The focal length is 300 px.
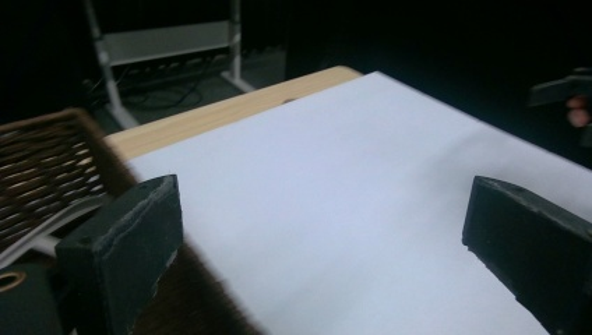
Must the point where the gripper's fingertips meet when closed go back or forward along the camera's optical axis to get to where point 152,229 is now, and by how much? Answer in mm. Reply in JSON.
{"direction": "back", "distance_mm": 40}

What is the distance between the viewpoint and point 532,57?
0.771m

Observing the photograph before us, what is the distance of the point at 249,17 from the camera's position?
7.536ft

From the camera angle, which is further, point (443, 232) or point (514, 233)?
point (443, 232)

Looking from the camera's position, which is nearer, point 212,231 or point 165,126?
point 212,231

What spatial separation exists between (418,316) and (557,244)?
258 mm

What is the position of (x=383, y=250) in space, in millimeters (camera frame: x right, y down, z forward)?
(97, 92, 338)

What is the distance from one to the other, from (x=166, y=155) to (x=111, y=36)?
4.750ft

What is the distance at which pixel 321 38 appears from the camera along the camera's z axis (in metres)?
1.470

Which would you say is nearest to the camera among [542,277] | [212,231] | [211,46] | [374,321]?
[542,277]

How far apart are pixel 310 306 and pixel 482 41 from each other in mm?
920

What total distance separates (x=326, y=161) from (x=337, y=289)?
0.647 feet

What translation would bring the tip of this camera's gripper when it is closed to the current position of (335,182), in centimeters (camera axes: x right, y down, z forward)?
(4.4, 1.2, 30.0)

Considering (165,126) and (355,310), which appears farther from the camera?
(165,126)

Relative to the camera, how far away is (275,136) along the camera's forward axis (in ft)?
1.557

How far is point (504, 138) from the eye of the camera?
549 mm

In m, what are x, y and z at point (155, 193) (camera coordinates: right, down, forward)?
(-0.036, 0.006, 0.077)

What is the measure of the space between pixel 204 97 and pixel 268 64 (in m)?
0.703

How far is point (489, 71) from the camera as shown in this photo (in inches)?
33.93

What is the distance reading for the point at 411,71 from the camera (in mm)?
1083

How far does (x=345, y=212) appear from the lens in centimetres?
37.4

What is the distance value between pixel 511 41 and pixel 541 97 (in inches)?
22.75

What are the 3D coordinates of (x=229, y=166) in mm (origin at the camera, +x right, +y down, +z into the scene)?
(-90, -1, 410)

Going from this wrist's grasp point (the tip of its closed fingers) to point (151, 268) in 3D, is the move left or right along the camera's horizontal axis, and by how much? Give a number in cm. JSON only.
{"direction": "left", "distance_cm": 4.5}

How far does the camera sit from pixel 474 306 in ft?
0.984

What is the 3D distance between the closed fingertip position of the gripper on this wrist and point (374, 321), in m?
0.221

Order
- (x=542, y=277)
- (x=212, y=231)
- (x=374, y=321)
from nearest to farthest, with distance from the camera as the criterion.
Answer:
(x=542, y=277), (x=374, y=321), (x=212, y=231)
